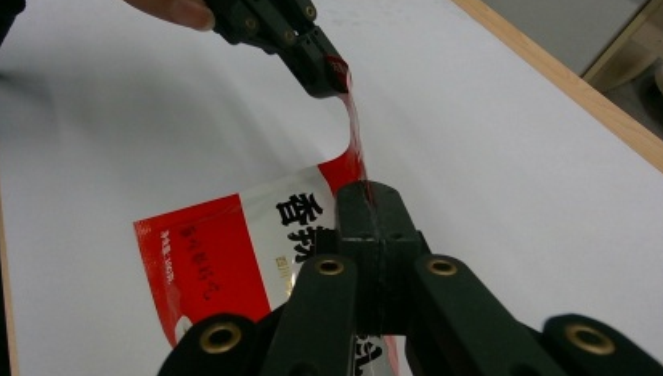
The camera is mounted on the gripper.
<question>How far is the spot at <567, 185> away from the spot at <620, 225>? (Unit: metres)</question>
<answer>0.05</answer>
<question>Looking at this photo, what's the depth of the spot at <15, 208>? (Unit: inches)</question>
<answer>9</answer>
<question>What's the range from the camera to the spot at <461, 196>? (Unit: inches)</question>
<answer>11</answer>
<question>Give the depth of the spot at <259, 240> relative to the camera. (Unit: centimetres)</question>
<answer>21</answer>
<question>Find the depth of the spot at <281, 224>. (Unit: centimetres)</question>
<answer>22</answer>
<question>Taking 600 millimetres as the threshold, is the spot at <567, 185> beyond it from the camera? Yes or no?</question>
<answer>no</answer>
